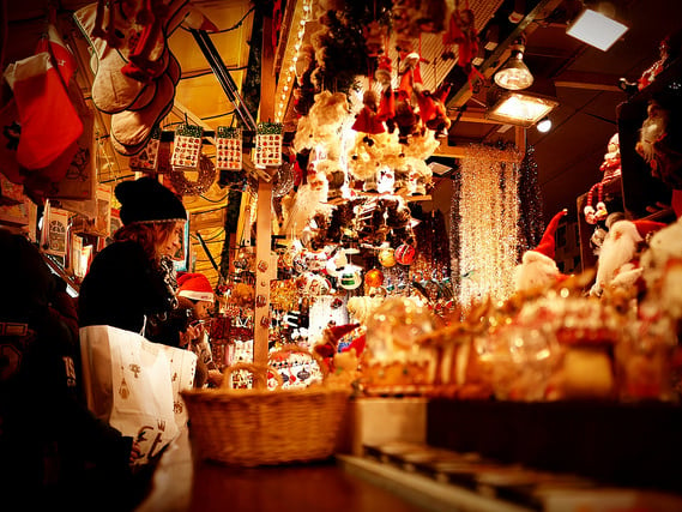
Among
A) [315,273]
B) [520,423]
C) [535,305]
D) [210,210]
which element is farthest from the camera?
[210,210]

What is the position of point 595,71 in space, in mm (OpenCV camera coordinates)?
(2121, -1541, 4490)

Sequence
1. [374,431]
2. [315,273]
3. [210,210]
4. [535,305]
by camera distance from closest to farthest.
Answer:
[535,305]
[374,431]
[315,273]
[210,210]

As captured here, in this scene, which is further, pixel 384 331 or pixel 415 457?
pixel 384 331

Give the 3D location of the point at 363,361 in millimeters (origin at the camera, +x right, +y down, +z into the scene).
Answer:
(65, 299, 1542)

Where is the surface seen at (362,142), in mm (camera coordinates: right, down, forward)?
(101, -528, 2520)

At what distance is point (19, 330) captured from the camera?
253 cm

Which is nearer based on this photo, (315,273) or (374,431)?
(374,431)

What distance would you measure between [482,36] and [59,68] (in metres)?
2.43

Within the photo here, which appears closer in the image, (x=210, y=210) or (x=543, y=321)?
(x=543, y=321)

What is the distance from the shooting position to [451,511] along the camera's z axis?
758 mm

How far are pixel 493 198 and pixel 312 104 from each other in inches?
104

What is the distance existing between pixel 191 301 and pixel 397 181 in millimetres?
2340

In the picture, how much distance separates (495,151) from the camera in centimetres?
452

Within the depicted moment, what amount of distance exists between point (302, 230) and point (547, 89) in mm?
1904

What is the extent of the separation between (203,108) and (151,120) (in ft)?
9.73

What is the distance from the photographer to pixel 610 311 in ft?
3.05

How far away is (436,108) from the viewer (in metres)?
2.29

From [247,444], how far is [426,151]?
5.48ft

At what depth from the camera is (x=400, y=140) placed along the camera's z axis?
232 cm

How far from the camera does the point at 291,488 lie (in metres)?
1.05

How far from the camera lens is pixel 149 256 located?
3.00 m

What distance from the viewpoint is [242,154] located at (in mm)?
4188
